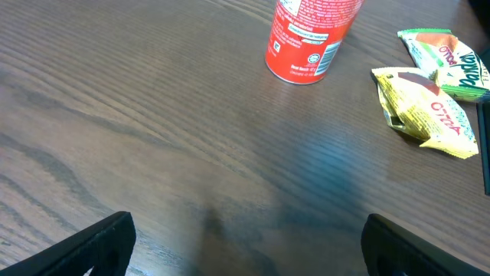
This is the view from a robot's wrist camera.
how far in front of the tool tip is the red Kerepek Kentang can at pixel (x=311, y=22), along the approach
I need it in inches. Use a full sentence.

To be level with the red Kerepek Kentang can at pixel (x=311, y=22), the gripper must still advance 5.4 inches.

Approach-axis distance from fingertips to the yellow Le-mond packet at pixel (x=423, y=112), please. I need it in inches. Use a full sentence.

Ignoring sideways offset, the yellow Le-mond packet at pixel (x=423, y=112) is ahead of the fingertips along the gripper's pointing direction by 5.0 inches.

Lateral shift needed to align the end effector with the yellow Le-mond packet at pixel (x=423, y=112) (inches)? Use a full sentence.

To be in line with the yellow Le-mond packet at pixel (x=423, y=112), the fingertips should slide 5.9 inches to the right.

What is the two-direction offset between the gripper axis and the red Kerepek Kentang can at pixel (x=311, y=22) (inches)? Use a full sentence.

The alignment correction needed for the red Kerepek Kentang can at pixel (x=311, y=22) in the end effector's frame is 2.0 inches to the right and 2.7 inches up.

